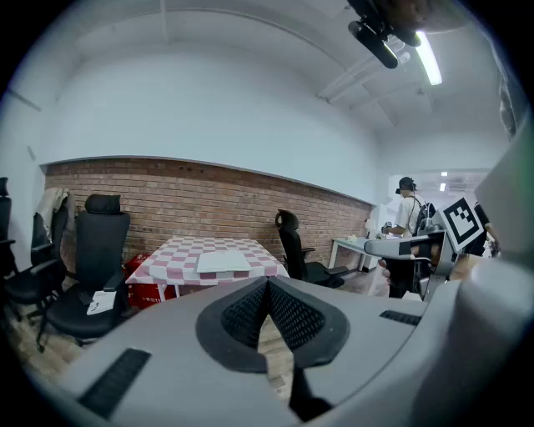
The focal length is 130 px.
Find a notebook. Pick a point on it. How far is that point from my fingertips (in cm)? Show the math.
Where the fingertips would meet: at (274, 271), depth: about 11.0 cm
Notebook: at (221, 263), depth: about 64.7 cm
Ahead = object depth - fingertip depth = 64.7 - 11.0 = 53.7 cm
Right of the fingertips: about -25.2 cm
Down from the fingertips: about 21.9 cm
Straight-line distance = sqrt(ahead^2 + right^2 + down^2) = sqrt(53.7^2 + (-25.2)^2 + 21.9^2) = 63.2 cm
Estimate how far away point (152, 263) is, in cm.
50.0
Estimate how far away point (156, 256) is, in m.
0.577
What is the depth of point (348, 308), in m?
0.050
